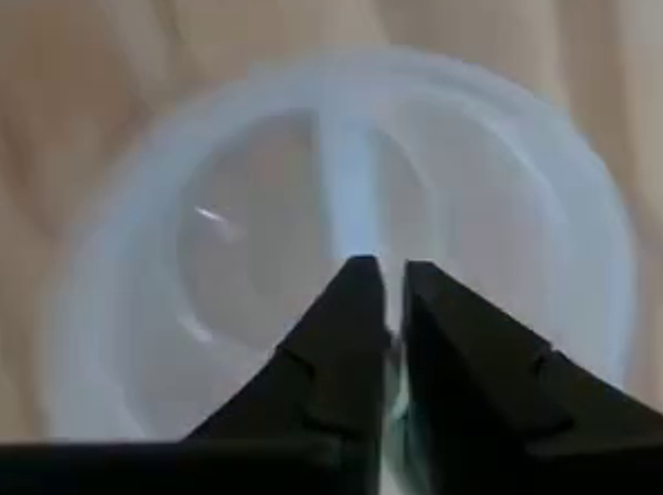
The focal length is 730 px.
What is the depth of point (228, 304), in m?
0.176
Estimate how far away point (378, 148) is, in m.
0.176
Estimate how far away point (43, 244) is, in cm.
15.9
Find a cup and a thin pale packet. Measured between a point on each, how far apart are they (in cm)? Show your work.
Cup: at (119, 250), depth ≈ 16.7 cm
Thin pale packet: at (349, 195), depth ≈ 17.7 cm
Offset across the image ≈ 5.5 cm
Depth offset = 17.7 - 16.7 = 1.0 cm
Distance = √(offset across the image² + depth offset²) = √(5.5² + 1.0²) = 5.6 cm
